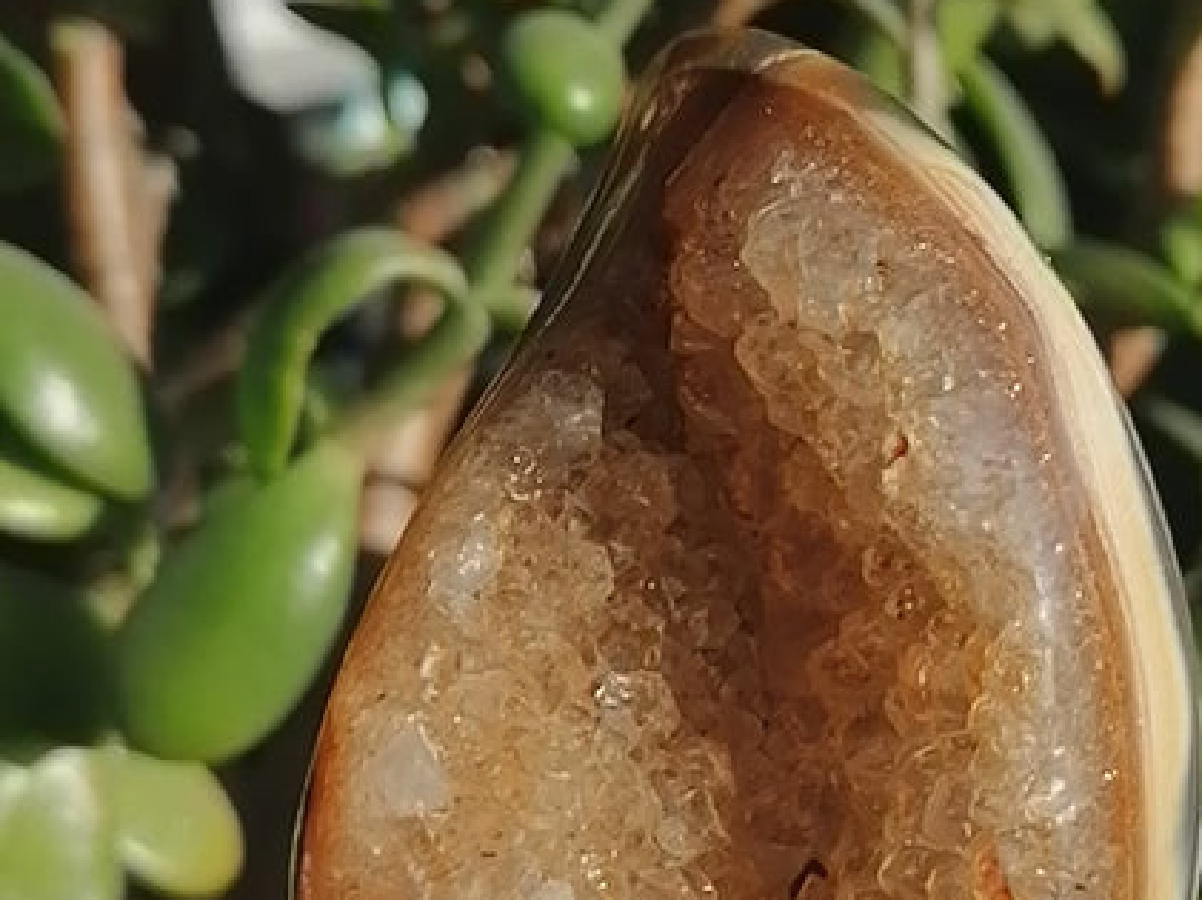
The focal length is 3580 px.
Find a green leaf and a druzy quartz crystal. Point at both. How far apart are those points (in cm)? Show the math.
Green leaf: pixel (241, 612), depth ≈ 25.3 cm
Druzy quartz crystal: pixel (760, 670), depth ≈ 23.0 cm
Gap in the image plane ≈ 3.7 cm
Depth gap = 25.3 - 23.0 = 2.3 cm
Straight-line distance = √(gap in the image plane² + depth gap²) = √(3.7² + 2.3²) = 4.4 cm
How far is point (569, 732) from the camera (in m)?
0.23
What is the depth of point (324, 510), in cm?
25.7
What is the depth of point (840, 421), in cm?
22.3
